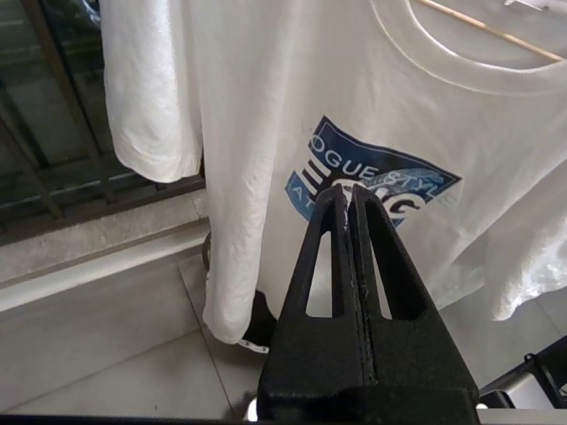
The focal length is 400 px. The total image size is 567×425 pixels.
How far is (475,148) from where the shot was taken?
30.0cm

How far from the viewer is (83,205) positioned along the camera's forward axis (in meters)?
0.953

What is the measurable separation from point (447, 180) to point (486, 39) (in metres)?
0.121

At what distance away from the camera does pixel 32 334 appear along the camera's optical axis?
1046mm

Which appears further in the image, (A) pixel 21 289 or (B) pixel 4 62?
(A) pixel 21 289

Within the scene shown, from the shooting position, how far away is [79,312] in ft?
3.542

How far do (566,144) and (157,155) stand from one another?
33.5 centimetres

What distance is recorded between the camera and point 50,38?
688 millimetres

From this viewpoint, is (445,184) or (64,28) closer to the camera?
(445,184)

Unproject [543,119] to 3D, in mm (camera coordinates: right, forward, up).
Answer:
(176, 259, 63)

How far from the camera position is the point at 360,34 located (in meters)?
0.278

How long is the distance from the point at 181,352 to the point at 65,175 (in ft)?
1.747

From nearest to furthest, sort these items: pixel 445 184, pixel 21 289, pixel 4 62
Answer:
pixel 445 184 → pixel 4 62 → pixel 21 289

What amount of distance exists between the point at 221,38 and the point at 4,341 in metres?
1.067

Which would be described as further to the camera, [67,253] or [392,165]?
[67,253]

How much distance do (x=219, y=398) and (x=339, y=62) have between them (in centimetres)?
99.2

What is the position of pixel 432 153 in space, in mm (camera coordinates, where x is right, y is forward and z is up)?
(121, 320, 48)

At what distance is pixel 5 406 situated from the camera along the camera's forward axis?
0.971 metres

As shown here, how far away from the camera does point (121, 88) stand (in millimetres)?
346

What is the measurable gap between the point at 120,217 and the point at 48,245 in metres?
0.160

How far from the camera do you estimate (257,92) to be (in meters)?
0.319

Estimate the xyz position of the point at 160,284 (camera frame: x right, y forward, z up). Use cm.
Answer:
(-34.2, 114.6, -20.2)

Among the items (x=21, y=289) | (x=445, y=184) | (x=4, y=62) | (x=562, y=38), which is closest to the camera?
(x=562, y=38)
